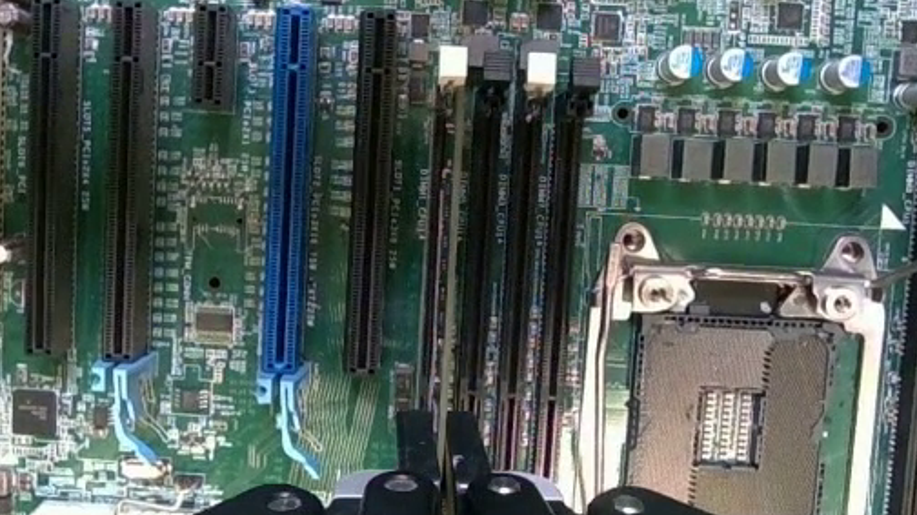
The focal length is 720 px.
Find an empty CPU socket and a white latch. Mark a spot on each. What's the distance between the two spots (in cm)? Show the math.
Empty CPU socket: pixel (739, 415), depth ≈ 18.4 cm
White latch: pixel (452, 62), depth ≈ 16.4 cm
Difference in the image plane ≈ 11.6 cm
Depth difference = 18.4 − 16.4 = 2.0 cm
Distance = √(difference in the image plane² + depth difference²) = √(11.6² + 2.0²) = 11.8 cm
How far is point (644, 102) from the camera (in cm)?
18.2
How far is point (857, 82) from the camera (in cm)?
17.3
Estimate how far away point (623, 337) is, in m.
0.184
